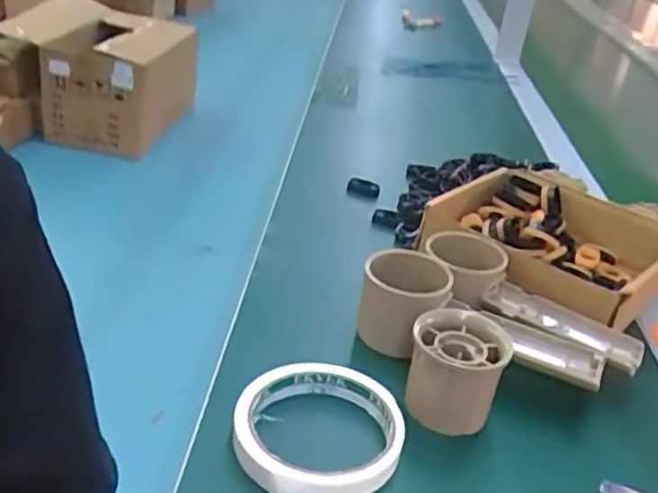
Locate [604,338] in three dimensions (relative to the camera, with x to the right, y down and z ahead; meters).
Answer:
(0.179, 0.060, 0.458)

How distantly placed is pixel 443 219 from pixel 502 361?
166mm

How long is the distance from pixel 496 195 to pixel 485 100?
18.73 inches

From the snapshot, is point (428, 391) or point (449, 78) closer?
point (428, 391)

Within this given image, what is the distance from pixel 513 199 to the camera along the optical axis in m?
0.60

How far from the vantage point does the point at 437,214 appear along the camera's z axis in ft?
1.76

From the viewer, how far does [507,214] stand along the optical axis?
1.919ft

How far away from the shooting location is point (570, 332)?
464mm

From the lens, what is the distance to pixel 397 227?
2.011 ft

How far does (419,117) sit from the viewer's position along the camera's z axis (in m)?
1.21

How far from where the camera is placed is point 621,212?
0.58 meters

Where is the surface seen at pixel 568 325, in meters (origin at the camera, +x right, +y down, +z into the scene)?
(0.160, 0.053, 0.471)

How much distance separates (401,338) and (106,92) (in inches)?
67.90

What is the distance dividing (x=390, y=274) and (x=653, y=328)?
22.2cm

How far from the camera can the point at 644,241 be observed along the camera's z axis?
572 mm

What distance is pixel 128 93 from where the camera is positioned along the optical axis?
1.97 meters

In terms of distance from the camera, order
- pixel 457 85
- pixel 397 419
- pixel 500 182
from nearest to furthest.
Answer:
1. pixel 397 419
2. pixel 500 182
3. pixel 457 85

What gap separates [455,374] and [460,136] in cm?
79.7

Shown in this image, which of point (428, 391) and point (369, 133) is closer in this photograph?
point (428, 391)

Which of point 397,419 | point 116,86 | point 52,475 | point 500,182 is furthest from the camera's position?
point 116,86

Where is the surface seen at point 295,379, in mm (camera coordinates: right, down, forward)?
(-20, 79, 419)

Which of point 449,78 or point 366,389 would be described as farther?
point 449,78

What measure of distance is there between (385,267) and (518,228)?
16.0 centimetres
